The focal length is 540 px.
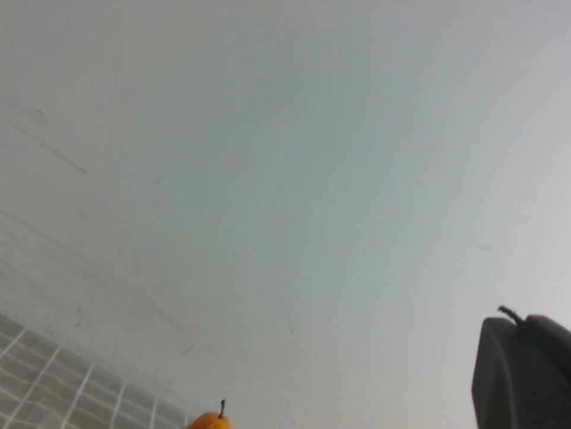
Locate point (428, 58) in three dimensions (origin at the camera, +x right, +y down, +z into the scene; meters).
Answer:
(0.174, -0.189, 0.650)

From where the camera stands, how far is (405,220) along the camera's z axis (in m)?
0.734

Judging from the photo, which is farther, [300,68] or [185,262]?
[185,262]

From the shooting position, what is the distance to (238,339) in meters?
0.756

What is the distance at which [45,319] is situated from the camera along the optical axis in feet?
2.331

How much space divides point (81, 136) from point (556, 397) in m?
0.668

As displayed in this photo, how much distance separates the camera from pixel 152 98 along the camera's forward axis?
2.168 feet

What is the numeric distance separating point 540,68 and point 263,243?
1.365 ft

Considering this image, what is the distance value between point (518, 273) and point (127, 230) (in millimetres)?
543

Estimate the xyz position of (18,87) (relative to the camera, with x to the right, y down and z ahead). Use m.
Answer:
(-0.312, -0.148, 0.648)

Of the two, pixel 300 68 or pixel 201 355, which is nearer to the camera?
pixel 300 68

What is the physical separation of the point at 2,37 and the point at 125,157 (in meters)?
0.186

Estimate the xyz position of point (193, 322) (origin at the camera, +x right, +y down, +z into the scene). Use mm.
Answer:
(-127, 148, 744)

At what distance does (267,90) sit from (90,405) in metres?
0.431

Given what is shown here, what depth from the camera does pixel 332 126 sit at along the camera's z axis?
2.239ft

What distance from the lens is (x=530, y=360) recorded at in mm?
94

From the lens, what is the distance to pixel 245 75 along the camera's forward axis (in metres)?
0.658

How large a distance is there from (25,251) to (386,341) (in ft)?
1.656

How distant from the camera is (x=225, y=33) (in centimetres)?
64.0

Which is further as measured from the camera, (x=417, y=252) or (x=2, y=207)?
(x=417, y=252)

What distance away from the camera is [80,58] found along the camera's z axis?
641 millimetres
